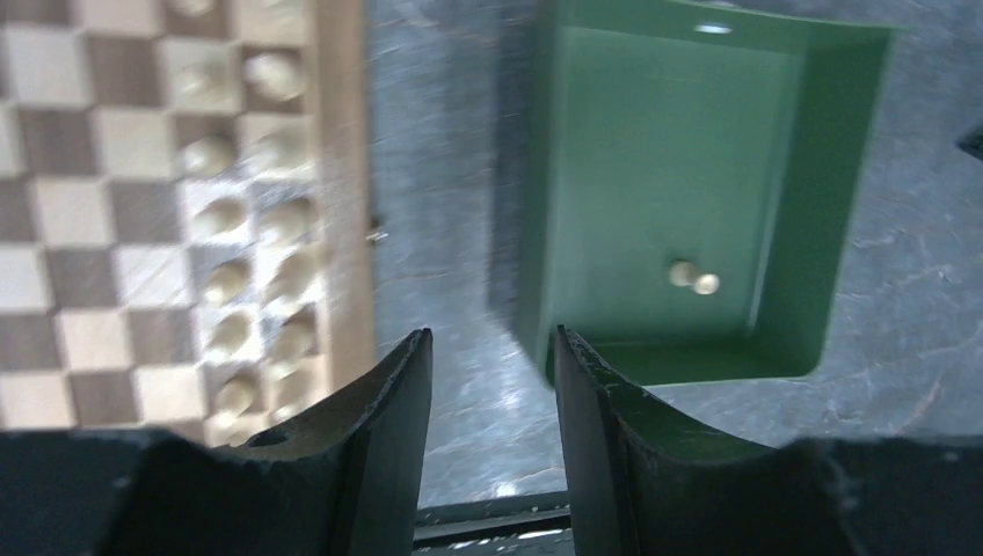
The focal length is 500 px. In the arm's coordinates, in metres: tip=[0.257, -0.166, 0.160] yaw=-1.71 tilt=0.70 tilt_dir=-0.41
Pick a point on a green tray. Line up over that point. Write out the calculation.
Green tray: pixel (705, 101)
Spot straight below the gripper: (436, 259)
Error right in the image ≈ 0.167 m
Error up in the image ≈ 0.093 m
Image right, in the arm's axes = (cos(yaw), sin(yaw)) = (cos(-1.71), sin(-1.71)) = (-0.139, -0.990)
Image up, in the arm's axes = (-sin(yaw), cos(yaw)) = (0.990, -0.139)
Move = error right × image right + error up × image up = 0.167 × (-0.139, -0.990) + 0.093 × (0.990, -0.139) = (0.069, -0.178) m
Goal = tip + move = (0.257, -0.166) + (0.069, -0.178) = (0.326, -0.344) m
Distance to move = √(0.069² + (-0.178)²) = 0.191 m
Lined up to begin with (within 0.02 m)? 0.191 ≥ 0.02, so no
